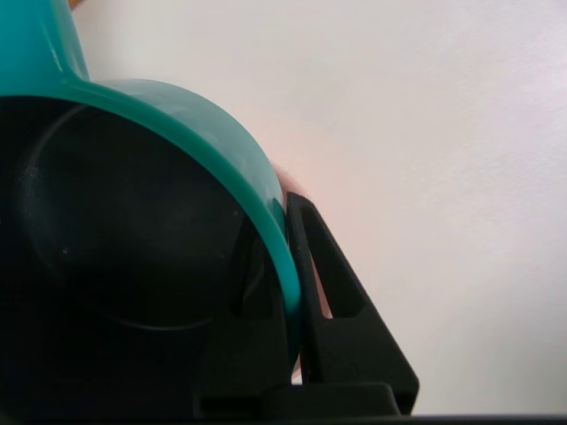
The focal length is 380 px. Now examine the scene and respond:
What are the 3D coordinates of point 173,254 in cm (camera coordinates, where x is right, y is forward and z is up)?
(-3.4, 11.6, -1.3)

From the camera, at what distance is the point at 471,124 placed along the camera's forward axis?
230 millimetres

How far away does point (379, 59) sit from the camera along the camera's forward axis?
0.760ft

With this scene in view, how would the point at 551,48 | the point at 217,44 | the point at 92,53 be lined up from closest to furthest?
the point at 551,48 < the point at 217,44 < the point at 92,53

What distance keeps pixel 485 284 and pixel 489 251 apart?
0.022 m

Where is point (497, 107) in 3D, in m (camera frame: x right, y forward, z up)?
(0.119, 0.225, 0.059)

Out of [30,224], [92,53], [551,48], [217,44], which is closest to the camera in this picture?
[30,224]

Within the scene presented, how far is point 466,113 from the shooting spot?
0.229 m

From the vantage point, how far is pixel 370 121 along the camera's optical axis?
24.0cm

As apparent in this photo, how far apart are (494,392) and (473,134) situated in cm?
17.0

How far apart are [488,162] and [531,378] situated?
142mm

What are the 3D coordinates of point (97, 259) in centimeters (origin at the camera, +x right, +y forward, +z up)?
(-5.8, 11.3, -1.5)

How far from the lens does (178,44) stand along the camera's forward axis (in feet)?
0.835

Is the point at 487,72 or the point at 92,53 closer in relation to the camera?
the point at 487,72

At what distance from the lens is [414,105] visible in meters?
0.233

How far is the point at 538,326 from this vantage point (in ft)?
0.811

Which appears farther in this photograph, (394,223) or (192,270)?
(394,223)

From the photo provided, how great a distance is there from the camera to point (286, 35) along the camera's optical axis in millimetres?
239

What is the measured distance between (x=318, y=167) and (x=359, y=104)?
46 mm

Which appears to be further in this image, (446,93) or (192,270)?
(446,93)

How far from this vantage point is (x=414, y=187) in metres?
0.244

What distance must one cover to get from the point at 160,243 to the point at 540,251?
225mm

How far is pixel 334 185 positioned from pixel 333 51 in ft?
0.271
